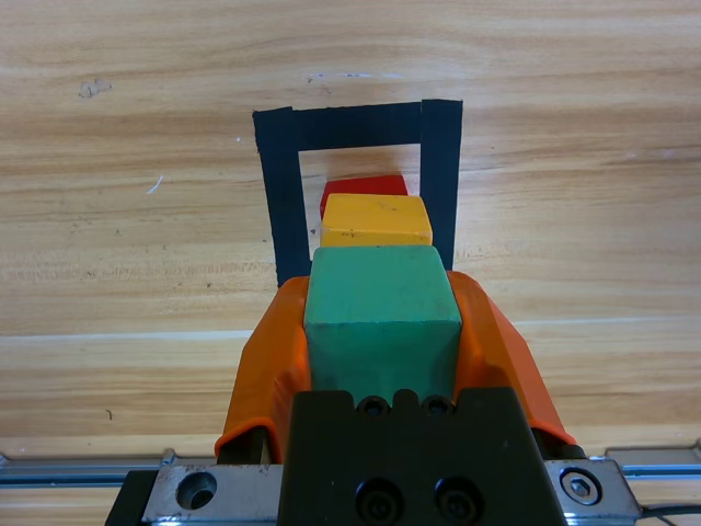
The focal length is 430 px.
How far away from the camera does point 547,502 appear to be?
6.2 cm

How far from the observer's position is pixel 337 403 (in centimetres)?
7.9

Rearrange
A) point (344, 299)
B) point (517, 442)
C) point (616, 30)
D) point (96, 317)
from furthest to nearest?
point (96, 317) → point (616, 30) → point (344, 299) → point (517, 442)

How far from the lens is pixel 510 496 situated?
0.205 feet

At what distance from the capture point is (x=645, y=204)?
0.228 metres

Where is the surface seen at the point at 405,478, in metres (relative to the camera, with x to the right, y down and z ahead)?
(0.009, 0.032, 0.065)

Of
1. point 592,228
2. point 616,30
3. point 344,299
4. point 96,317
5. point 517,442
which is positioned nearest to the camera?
point 517,442

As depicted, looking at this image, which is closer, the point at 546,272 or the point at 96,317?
the point at 546,272

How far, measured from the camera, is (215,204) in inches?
9.22

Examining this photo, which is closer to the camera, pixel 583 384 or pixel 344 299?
pixel 344 299

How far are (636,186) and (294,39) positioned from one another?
0.189 m

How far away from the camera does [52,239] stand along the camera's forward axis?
246mm

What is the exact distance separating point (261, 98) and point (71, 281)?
0.533 feet

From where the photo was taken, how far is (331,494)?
0.208 ft

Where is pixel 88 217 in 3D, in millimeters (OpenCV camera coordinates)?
(-146, -27, 240)

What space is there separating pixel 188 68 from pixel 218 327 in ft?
0.488

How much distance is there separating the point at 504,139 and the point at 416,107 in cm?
4.7

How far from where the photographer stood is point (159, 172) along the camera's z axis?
0.227 m

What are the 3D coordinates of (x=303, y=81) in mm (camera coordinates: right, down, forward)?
(-22, -88, 205)

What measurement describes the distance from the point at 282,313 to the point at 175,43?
0.156 metres

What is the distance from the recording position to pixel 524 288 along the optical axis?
25.3cm

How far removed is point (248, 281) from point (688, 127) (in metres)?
0.243

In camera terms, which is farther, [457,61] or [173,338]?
[173,338]
